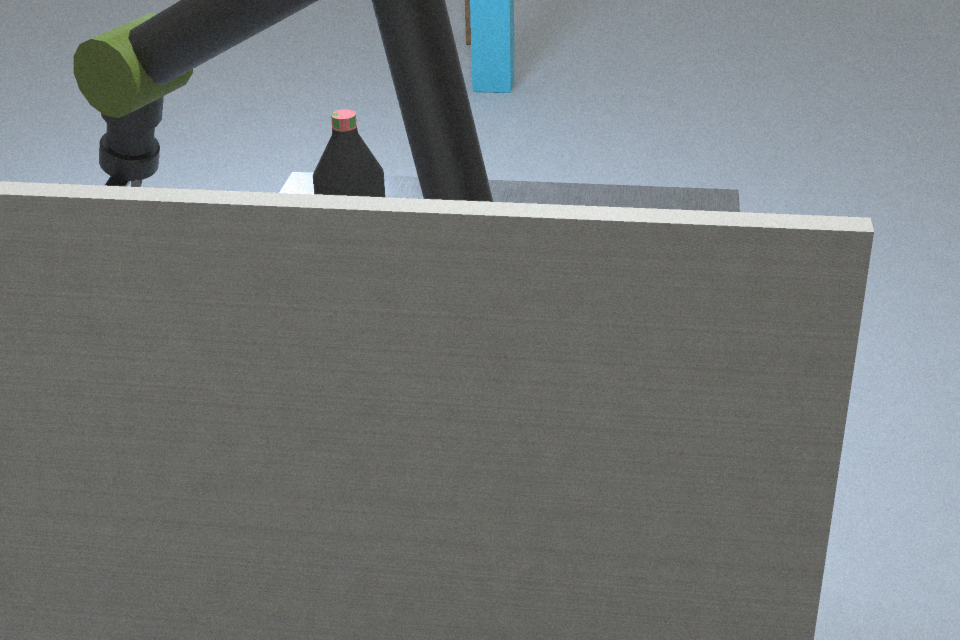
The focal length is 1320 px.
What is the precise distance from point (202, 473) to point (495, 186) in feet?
3.956

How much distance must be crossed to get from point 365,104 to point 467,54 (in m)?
0.559

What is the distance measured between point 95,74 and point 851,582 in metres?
1.537

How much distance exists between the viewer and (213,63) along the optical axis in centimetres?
462.6

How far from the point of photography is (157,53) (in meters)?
1.454

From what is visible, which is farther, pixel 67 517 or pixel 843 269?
pixel 67 517

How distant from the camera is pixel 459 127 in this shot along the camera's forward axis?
1349mm

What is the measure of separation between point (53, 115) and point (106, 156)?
285.6cm

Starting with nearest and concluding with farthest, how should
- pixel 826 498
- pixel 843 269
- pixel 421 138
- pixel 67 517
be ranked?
1. pixel 843 269
2. pixel 826 498
3. pixel 67 517
4. pixel 421 138

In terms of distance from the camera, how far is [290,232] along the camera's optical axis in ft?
2.871

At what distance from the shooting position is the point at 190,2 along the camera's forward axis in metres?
1.415

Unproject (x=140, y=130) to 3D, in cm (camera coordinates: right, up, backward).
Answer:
(-40.0, 22.3, -155.0)

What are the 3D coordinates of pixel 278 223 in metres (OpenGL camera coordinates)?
(-0.134, 0.064, -0.873)

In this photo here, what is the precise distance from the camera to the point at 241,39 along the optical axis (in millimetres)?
1422

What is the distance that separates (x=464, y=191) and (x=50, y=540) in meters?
0.552

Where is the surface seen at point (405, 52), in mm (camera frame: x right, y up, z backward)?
(-74, 267, -1312)

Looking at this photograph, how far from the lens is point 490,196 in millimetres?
1404

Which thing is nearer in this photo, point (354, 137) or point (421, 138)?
point (421, 138)

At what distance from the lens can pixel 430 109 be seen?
1.333 m

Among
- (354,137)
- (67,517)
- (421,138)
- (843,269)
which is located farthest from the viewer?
(354,137)

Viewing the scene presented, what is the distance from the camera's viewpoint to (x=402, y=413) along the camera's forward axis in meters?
0.939

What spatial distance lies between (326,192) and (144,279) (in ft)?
2.302
